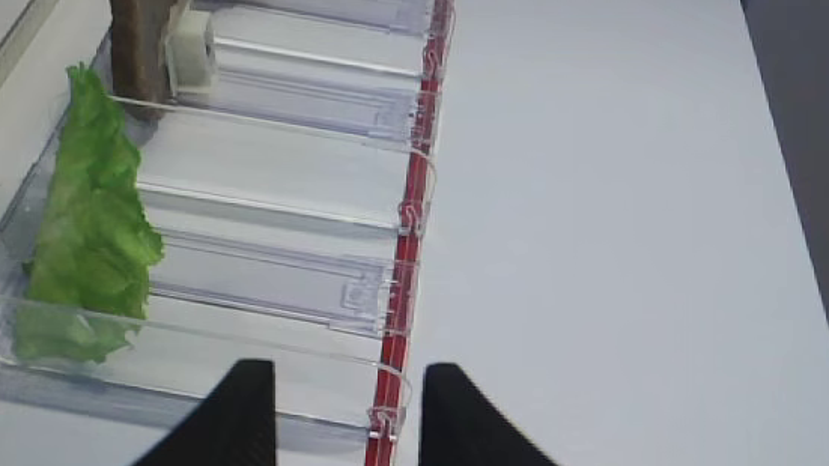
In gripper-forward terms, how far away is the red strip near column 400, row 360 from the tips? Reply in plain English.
About 17.3 cm.
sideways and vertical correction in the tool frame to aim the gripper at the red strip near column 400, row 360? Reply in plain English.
Shift 2.0 cm to the right and 9.4 cm down.
